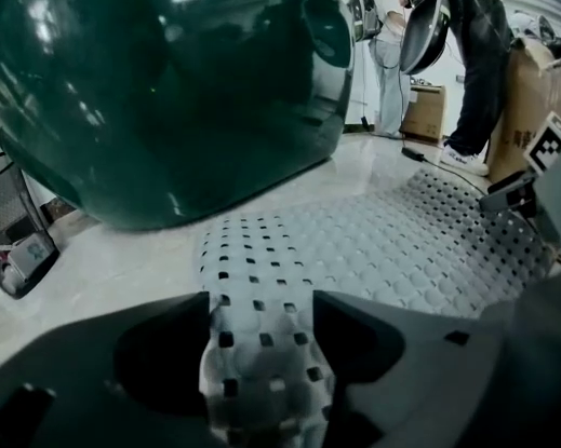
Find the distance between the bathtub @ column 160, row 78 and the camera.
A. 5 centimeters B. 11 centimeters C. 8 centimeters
B. 11 centimeters
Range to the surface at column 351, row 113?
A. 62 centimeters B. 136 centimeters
B. 136 centimeters
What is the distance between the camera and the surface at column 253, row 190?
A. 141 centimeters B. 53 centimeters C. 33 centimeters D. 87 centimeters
C. 33 centimeters
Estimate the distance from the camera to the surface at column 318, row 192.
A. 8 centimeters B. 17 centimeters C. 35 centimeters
C. 35 centimeters
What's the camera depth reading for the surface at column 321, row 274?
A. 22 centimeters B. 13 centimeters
B. 13 centimeters
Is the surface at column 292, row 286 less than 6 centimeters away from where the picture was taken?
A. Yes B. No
B. No
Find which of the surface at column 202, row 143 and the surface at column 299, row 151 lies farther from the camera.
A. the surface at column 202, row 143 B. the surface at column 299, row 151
B. the surface at column 299, row 151
